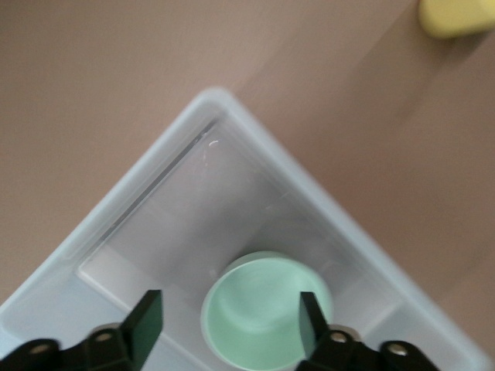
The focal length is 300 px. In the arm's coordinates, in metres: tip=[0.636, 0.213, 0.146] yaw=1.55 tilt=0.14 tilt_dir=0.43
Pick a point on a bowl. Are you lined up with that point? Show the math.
Bowl: at (259, 309)
Going straight down, the gripper lands at: (230, 218)
Offset right in the image ≈ 0.028 m
Offset up in the image ≈ -0.107 m
Image right, in the arm's axes = (cos(yaw), sin(yaw)) = (cos(1.55), sin(1.55)) = (0.021, 1.000)
Image up, in the arm's axes = (-sin(yaw), cos(yaw)) = (-1.000, 0.021)
Move = offset right × image right + offset up × image up = 0.028 × (0.021, 1.000) + (-0.107) × (-1.000, 0.021) = (0.108, 0.026) m
Goal = tip + move = (0.636, 0.213) + (0.108, 0.026) = (0.744, 0.239) m
Length of the move = √(0.108² + 0.026²) = 0.111 m
Lined up (within 0.02 m)? 0.111 ≥ 0.02, so no
